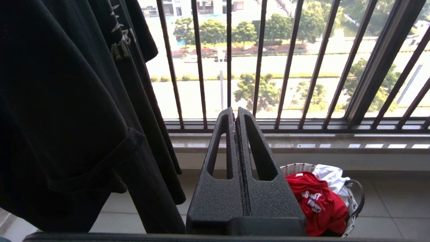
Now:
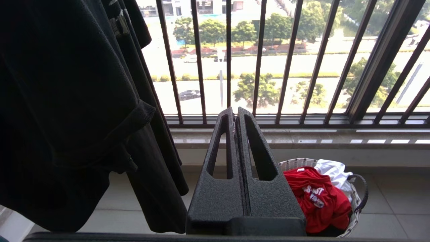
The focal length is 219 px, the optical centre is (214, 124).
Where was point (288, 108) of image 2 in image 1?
[287, 110]
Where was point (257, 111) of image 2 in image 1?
[257, 114]
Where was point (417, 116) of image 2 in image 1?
[414, 121]
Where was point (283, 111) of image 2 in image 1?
[282, 115]
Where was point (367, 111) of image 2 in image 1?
[365, 115]
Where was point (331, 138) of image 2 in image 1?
[330, 142]
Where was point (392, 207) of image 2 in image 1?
[390, 210]
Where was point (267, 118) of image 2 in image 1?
[266, 123]
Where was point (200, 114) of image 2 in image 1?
[201, 119]
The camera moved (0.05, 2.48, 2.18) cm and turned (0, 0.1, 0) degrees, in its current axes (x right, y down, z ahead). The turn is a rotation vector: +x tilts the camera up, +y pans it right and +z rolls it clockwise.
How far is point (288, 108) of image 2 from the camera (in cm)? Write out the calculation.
In image 1: (287, 110)
Lens distortion: small
Corrected for the turn = (287, 110) rotated by (0, -0.1, 0) degrees = (287, 110)
Shift in y = 110 - 108 = 2 px, too small to triangulate
Depth ≈ 114.5 cm
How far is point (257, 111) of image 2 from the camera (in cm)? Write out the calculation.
In image 1: (257, 114)
Lens distortion: small
Corrected for the turn = (257, 114) rotated by (0, -0.1, 0) degrees = (257, 114)
Shift in y = 114 - 111 = 3 px, too small to triangulate
Depth ≈ 116.7 cm
